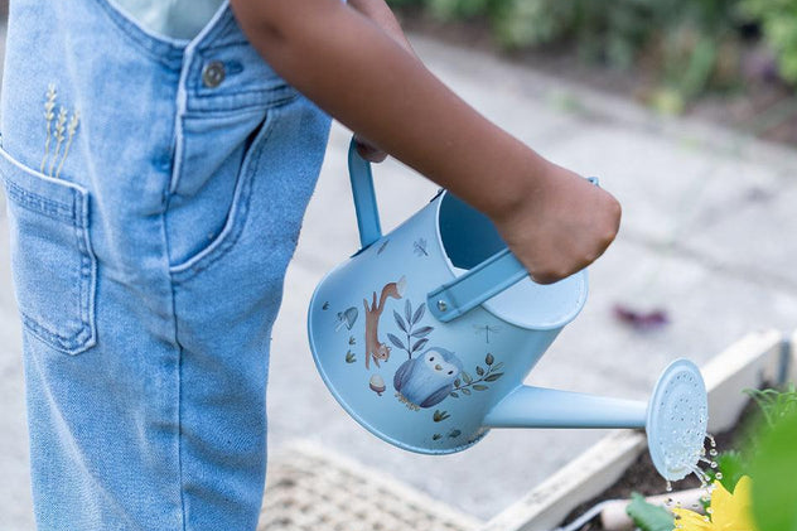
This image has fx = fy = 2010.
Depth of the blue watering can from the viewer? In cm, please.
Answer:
~108.2 centimeters
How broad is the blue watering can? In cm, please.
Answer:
~12.1 centimeters
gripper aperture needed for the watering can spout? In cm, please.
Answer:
~2.0 centimeters
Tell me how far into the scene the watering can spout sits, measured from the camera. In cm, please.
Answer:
~111.9 centimeters
